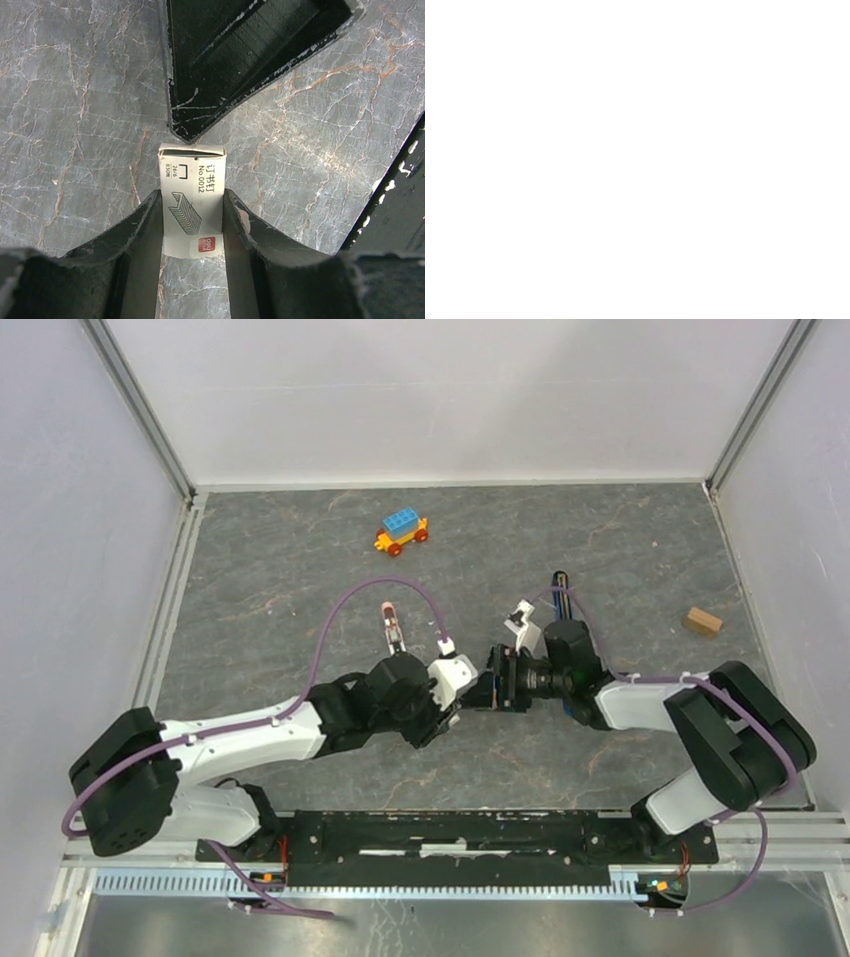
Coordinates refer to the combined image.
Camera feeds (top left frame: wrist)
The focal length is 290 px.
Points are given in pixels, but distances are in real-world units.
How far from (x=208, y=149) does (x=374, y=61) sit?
16.6 centimetres

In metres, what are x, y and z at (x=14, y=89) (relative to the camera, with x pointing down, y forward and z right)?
(-0.050, 0.197, -0.142)

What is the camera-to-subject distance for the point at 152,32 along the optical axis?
0.669 feet

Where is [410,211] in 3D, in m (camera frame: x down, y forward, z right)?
(0.040, 0.228, 0.152)

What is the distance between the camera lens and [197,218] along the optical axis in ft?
0.447

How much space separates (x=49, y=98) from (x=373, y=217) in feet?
0.845

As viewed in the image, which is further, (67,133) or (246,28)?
(67,133)

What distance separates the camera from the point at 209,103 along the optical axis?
112mm

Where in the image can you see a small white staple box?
[192,174]

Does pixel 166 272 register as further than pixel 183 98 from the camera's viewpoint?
Yes

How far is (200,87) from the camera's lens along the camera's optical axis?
0.108 metres

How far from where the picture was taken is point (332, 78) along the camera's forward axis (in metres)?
0.218

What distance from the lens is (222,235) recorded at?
140mm

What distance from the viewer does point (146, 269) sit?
8.5 cm

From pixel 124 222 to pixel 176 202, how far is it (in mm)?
38

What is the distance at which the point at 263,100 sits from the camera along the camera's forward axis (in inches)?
8.42

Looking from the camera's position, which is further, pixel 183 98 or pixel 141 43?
pixel 141 43

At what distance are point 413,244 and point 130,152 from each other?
0.750 ft
